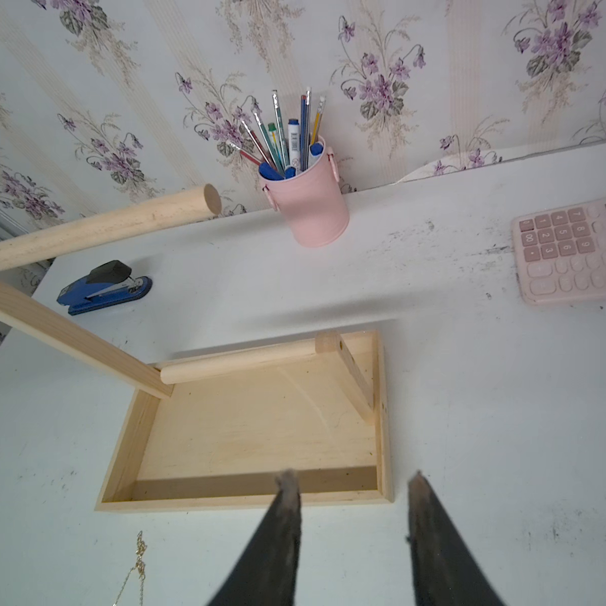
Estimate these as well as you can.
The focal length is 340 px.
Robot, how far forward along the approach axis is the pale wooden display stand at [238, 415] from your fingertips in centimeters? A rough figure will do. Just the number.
23
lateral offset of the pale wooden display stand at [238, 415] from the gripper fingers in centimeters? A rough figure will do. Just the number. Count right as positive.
-13
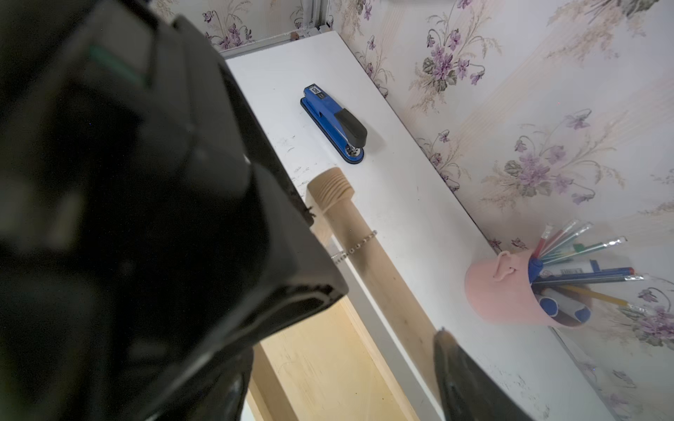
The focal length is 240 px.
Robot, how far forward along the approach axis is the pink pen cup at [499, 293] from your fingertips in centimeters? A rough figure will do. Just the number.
18
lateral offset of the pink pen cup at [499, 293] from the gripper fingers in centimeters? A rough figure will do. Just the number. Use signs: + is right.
22
